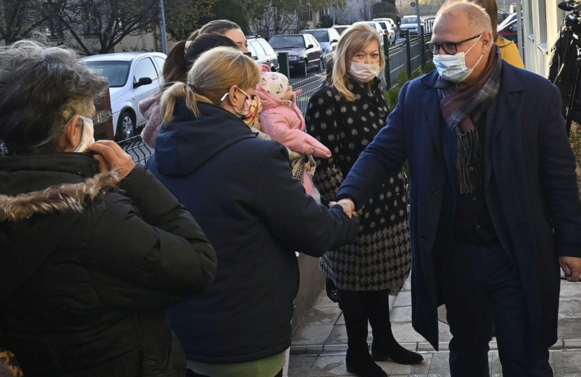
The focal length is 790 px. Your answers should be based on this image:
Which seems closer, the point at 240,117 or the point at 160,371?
the point at 160,371

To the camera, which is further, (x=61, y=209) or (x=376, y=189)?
(x=376, y=189)

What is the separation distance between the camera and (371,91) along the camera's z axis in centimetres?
445

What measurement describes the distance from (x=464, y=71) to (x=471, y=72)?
3 centimetres

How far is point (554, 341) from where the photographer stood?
3.17m

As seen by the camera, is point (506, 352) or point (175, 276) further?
point (506, 352)

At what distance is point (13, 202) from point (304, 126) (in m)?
2.60

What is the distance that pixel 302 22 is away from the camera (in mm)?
54196

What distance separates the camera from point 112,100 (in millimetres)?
15519

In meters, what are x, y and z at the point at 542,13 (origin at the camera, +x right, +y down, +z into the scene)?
(4.13, -2.87, 13.01)

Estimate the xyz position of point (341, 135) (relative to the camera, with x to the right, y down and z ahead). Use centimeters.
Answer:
(28, -29, 432)

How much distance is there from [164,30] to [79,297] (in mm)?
23135

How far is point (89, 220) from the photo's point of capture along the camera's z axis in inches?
79.5

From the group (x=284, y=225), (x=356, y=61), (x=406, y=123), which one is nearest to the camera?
(x=284, y=225)

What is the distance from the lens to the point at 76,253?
2.00 meters

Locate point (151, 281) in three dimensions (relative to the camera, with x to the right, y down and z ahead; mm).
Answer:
(-365, 245, 2081)

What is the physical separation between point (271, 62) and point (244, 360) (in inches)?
976

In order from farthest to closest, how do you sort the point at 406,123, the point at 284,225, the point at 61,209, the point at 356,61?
1. the point at 356,61
2. the point at 406,123
3. the point at 284,225
4. the point at 61,209

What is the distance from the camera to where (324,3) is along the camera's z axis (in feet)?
161

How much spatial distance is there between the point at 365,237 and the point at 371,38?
1119 millimetres

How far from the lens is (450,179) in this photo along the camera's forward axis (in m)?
3.19

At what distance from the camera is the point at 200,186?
271cm

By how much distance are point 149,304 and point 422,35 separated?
15.6 m
